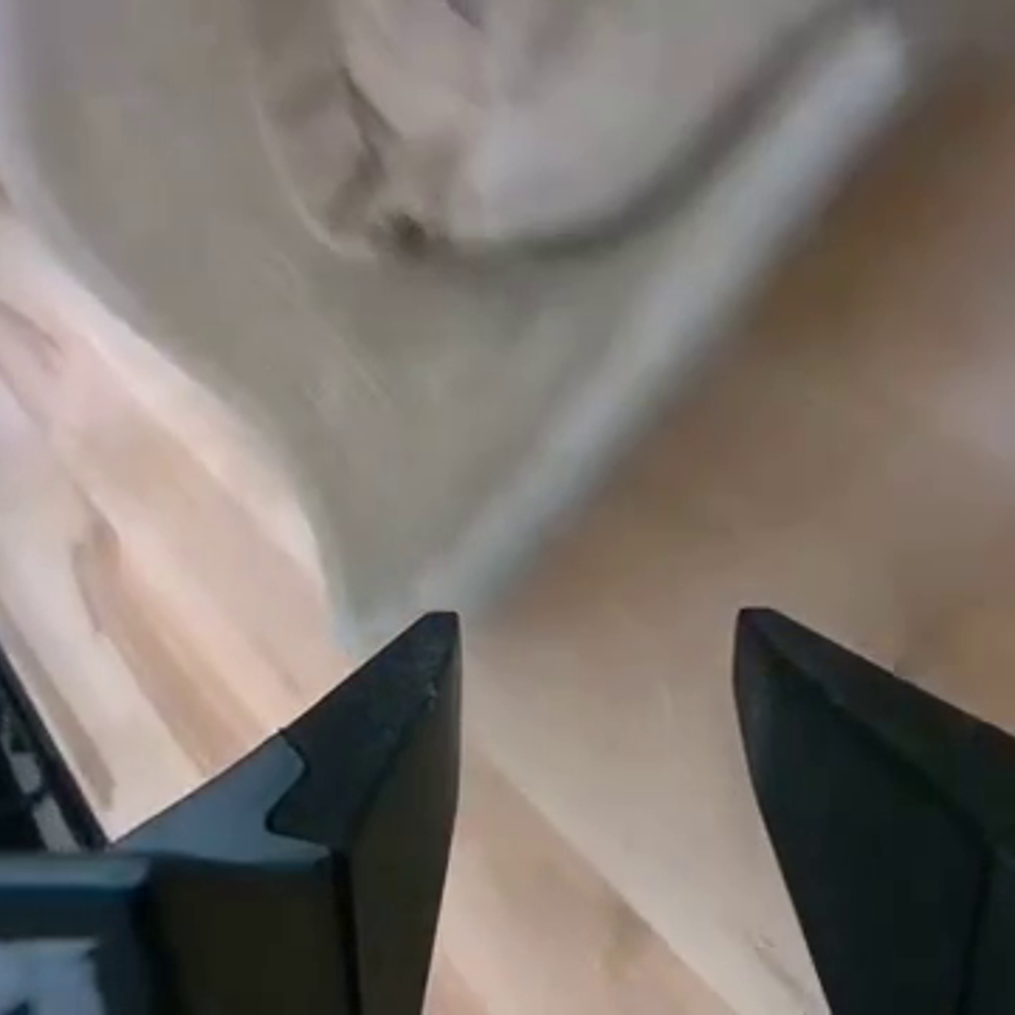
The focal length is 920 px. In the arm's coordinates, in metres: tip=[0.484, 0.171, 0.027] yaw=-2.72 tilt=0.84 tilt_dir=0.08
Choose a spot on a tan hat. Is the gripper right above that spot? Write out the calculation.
Tan hat: pixel (441, 269)
Where the gripper would land: (759, 625)
Offset right in the image ≈ -0.066 m
Offset up in the image ≈ 0.057 m
Image right, in the arm's axes = (cos(yaw), sin(yaw)) = (cos(-2.72), sin(-2.72)) = (-0.912, -0.409)
Image up, in the arm's axes = (-sin(yaw), cos(yaw)) = (0.409, -0.912)
Move = offset right × image right + offset up × image up = -0.066 × (-0.912, -0.409) + 0.057 × (0.409, -0.912) = (0.084, -0.025) m
Goal = tip + move = (0.484, 0.171) + (0.084, -0.025) = (0.568, 0.146) m
Distance to move = √(0.084² + (-0.025)²) = 0.088 m
Lined up (within 0.02 m)? 0.088 ≥ 0.02, so no
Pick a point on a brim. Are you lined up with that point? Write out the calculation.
Brim: pixel (449, 384)
Where the gripper would land: (759, 625)
Offset right in the image ≈ -0.064 m
Offset up in the image ≈ 0.035 m
Image right, in the arm's axes = (cos(yaw), sin(yaw)) = (cos(-2.72), sin(-2.72)) = (-0.912, -0.409)
Image up, in the arm's axes = (-sin(yaw), cos(yaw)) = (0.409, -0.912)
Move = offset right × image right + offset up × image up = -0.064 × (-0.912, -0.409) + 0.035 × (0.409, -0.912) = (0.073, -0.006) m
Goal = tip + move = (0.484, 0.171) + (0.073, -0.006) = (0.557, 0.165) m
Distance to move = √(0.073² + (-0.006)²) = 0.073 m
Lined up (within 0.02 m)? 0.073 ≥ 0.02, so no
